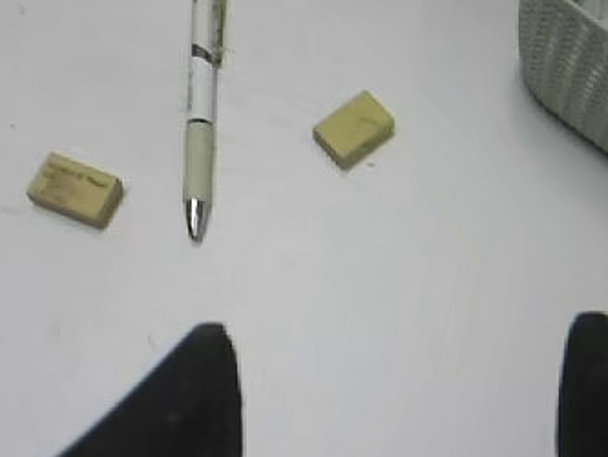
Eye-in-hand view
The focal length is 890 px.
- How far into the scene is point column 554, row 238, counting from the camera? In centimetres, please. Return JSON.
- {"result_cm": 39.0}
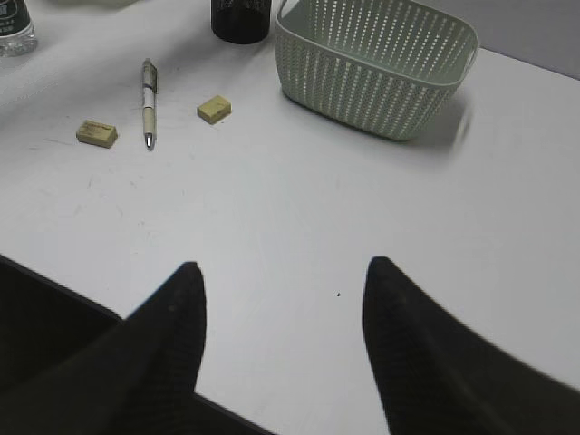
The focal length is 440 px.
- How far into the scene is point column 320, row 136, counting from the camera? In centimetres, please. Return JSON.
- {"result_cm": 48.9}
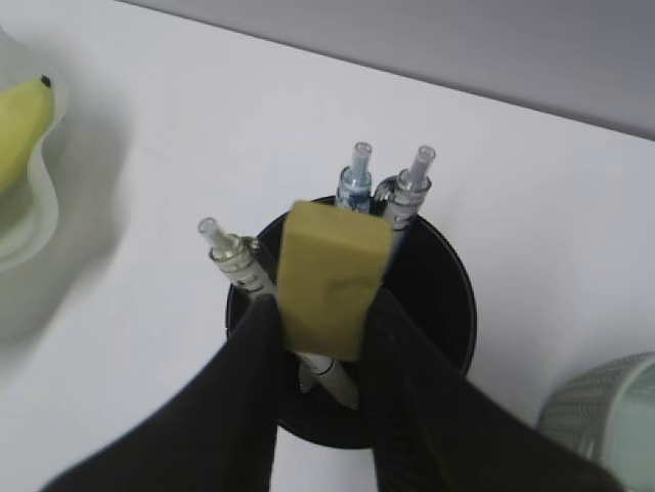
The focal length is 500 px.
- How far into the scene is the yellow eraser @ column 333, row 271, counting from the camera? In centimetres, please. Return JSON.
- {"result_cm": 10.5}
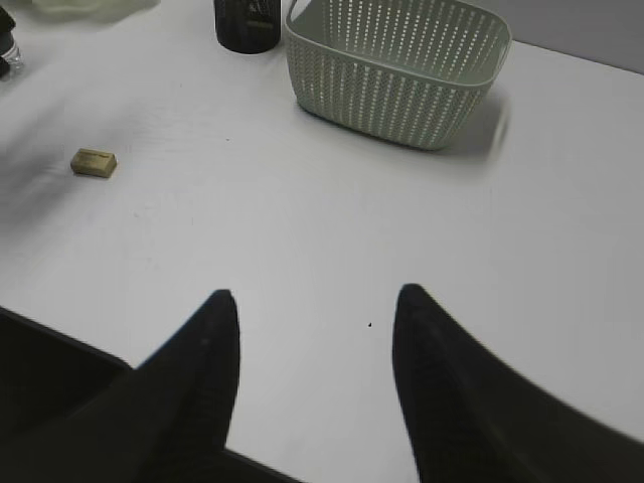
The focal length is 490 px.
- How far into the scene is the eraser @ column 94, row 162, counting from the camera? In centimetres, please. Return JSON.
- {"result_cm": 44.0}
